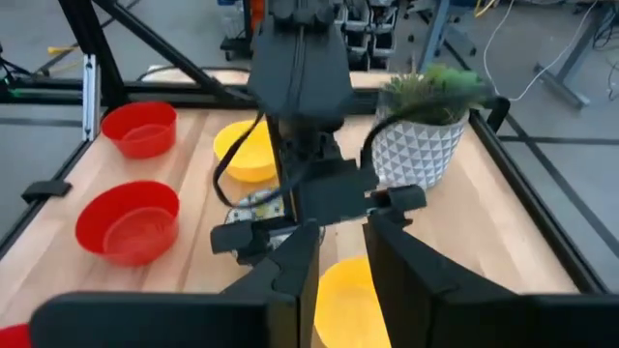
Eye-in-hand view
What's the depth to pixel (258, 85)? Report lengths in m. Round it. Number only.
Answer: 0.19
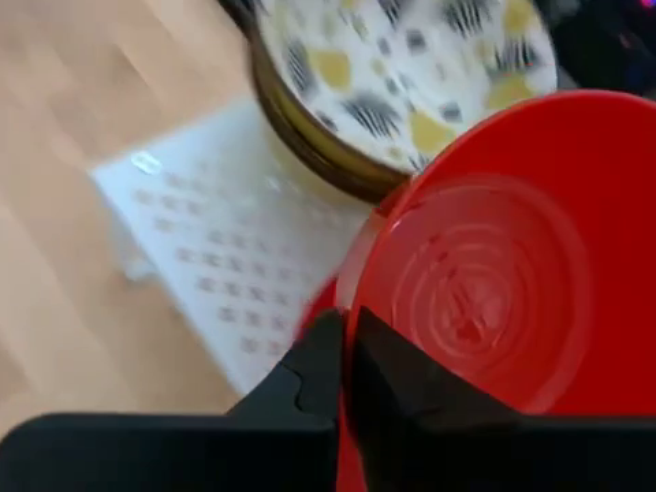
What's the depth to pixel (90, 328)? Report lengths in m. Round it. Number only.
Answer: 0.29
